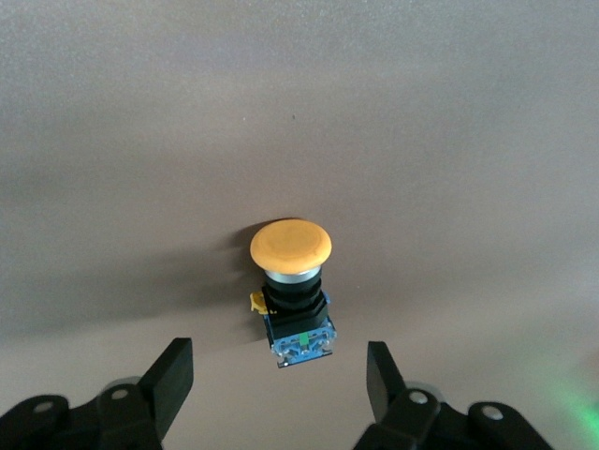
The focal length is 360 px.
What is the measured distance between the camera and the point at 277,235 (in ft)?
0.570

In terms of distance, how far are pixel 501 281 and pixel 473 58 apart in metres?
0.157

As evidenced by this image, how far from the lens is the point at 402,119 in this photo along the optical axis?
0.176 meters

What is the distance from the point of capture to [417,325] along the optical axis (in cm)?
25.6

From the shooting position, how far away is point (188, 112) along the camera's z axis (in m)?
0.150

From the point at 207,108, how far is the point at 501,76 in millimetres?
143

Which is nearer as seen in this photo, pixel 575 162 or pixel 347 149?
pixel 347 149

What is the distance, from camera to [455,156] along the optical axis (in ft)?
0.636

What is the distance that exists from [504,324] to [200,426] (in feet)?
0.785

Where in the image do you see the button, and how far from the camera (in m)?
(292, 281), 0.168 m

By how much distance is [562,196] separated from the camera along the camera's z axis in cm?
22.9

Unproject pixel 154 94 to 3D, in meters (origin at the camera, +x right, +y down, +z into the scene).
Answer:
(-0.059, -0.054, 0.143)

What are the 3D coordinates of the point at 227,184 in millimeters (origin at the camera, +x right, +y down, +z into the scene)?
(-35, -21, 170)

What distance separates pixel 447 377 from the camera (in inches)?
11.78

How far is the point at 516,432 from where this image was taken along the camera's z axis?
9.3cm

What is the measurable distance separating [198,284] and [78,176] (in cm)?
7.7

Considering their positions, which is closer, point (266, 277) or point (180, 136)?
point (180, 136)

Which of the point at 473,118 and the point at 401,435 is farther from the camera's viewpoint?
the point at 473,118
